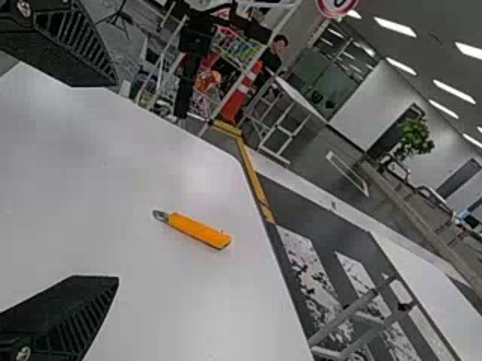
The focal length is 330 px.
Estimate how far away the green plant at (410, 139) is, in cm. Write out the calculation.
True size ≈ 73.5 cm
Opposite edges: (405, 121), (415, 154)
Size in pixels = √((415 - 405)² + (154 - 121)²) = 34 px
Distance = focal length × true size / size in pixels = 330 × 73.5 / 34 = 713.4 cm
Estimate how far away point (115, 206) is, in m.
0.518
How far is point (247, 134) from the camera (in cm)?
407.7
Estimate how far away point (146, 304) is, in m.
0.416
